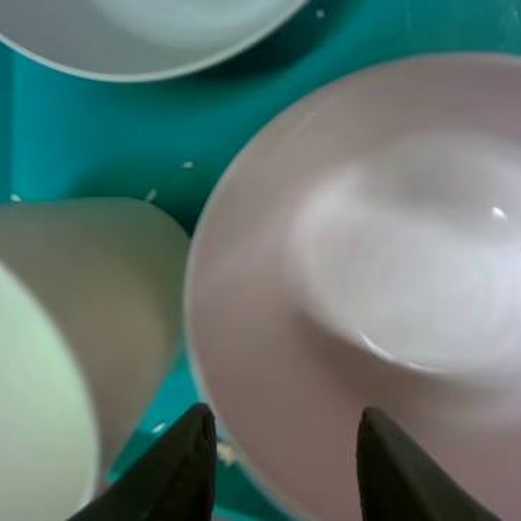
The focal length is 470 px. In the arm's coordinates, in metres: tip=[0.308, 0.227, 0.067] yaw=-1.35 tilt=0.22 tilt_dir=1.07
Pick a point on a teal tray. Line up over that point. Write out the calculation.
Teal tray: at (54, 136)
Spot straight below the gripper: (313, 322)
Offset right in the image ≈ -0.093 m
Offset up in the image ≈ 0.055 m
Image right, in the arm's axes = (cos(yaw), sin(yaw)) = (cos(-1.35), sin(-1.35)) = (0.219, -0.976)
Image up, in the arm's axes = (-sin(yaw), cos(yaw)) = (0.976, 0.219)
Move = offset right × image right + offset up × image up = -0.093 × (0.219, -0.976) + 0.055 × (0.976, 0.219) = (0.033, 0.103) m
Target = tip + move = (0.308, 0.227) + (0.033, 0.103) = (0.341, 0.330) m
Length of the move = √(0.033² + 0.103²) = 0.108 m
Lined up before moving (within 0.02 m)? 0.108 ≥ 0.02, so no
